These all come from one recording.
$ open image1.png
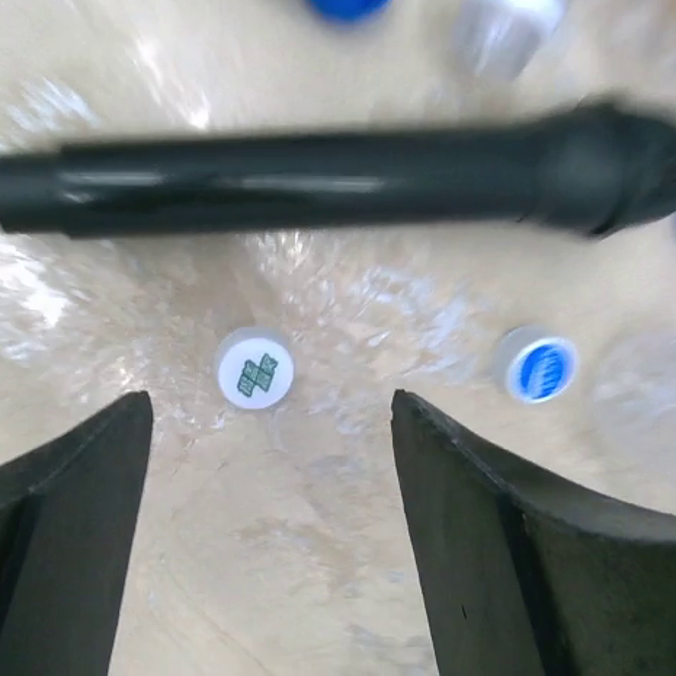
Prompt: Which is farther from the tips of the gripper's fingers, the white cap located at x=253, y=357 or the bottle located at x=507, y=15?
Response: the bottle

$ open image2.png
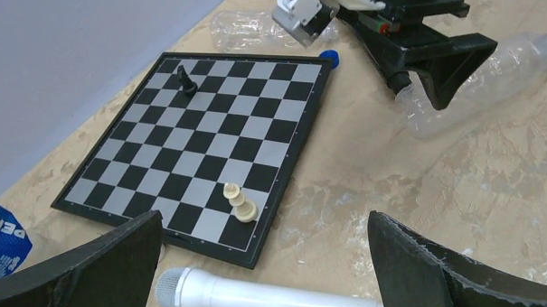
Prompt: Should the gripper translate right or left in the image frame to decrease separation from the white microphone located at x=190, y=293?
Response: left

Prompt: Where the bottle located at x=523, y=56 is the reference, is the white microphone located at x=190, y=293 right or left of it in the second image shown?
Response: left

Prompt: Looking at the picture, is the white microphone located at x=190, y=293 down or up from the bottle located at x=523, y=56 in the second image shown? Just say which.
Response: down

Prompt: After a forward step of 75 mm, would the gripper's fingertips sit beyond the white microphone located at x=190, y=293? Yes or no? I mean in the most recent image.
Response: yes

